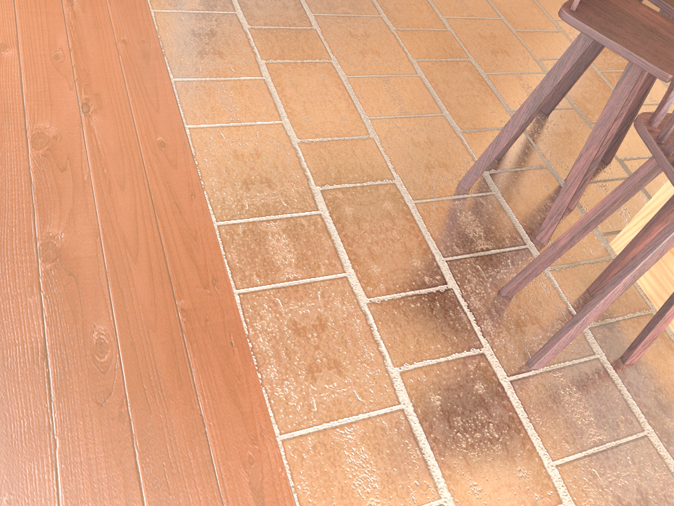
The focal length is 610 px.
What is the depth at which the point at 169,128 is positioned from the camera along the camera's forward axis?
8.03 feet

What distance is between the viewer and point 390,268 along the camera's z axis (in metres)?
2.27

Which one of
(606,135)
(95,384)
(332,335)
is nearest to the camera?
(95,384)

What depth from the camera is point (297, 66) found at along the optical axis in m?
2.90

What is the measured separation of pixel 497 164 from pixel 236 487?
1848 mm

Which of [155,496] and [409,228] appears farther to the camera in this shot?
[409,228]

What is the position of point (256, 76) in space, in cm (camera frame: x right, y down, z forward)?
(-37, -80, 278)

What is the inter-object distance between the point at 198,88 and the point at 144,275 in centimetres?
101

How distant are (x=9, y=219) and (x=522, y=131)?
6.67 feet

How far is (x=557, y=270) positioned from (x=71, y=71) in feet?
7.04

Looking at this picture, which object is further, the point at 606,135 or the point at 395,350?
the point at 606,135

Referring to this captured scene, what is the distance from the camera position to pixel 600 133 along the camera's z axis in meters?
2.18

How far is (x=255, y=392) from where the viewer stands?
1.84 meters

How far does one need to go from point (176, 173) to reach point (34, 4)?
3.86 ft

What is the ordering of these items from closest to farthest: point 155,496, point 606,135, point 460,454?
point 155,496 < point 460,454 < point 606,135

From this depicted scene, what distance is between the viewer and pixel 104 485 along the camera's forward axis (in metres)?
1.59

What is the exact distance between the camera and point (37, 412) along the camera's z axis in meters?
1.66

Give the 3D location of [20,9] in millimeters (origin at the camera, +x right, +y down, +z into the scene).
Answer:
(-1392, -1071, 2686)

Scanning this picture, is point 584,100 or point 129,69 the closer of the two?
point 129,69

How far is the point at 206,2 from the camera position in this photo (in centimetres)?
306

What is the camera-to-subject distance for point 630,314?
2409 millimetres

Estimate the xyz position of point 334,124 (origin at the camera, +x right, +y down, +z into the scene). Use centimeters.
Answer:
(-1, -57, 270)

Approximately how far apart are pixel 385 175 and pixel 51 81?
1.40 metres
